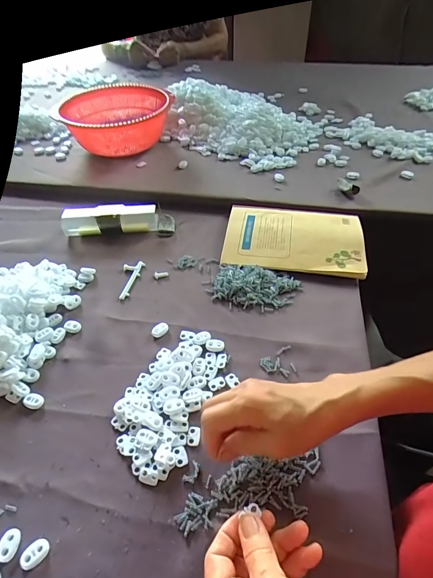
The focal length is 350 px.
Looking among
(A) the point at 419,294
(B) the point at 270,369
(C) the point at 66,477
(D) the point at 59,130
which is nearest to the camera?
(C) the point at 66,477

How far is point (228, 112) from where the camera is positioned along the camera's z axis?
82.3 centimetres

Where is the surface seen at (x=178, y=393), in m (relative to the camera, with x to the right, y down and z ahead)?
(-0.041, 0.113, 0.379)

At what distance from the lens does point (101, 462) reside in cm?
34.2

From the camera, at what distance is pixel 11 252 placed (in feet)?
1.902

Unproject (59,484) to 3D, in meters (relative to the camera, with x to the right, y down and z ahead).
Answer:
(-0.148, 0.183, 0.330)

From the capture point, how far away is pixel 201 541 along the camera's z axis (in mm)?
292

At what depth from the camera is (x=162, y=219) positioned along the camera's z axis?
2.000 feet

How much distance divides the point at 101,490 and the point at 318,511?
19.7cm

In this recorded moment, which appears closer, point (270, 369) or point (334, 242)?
point (270, 369)

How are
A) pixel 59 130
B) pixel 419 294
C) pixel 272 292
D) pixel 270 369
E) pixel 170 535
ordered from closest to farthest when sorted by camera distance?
pixel 170 535 < pixel 270 369 < pixel 272 292 < pixel 419 294 < pixel 59 130

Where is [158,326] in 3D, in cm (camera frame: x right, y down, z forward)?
(-7.4, 4.8, 44.5)

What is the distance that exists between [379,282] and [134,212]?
18.60 inches

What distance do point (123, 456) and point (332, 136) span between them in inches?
30.69

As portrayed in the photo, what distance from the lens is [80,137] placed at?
0.733 m

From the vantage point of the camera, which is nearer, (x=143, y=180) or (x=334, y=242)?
(x=334, y=242)

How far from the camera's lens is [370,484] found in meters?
0.316

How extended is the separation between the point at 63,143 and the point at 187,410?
74.2 centimetres

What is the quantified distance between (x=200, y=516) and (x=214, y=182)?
53.9 centimetres

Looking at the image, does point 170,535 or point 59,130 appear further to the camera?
point 59,130

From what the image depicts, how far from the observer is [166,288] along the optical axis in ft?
1.650

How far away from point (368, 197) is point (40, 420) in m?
0.597

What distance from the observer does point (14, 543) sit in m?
0.297
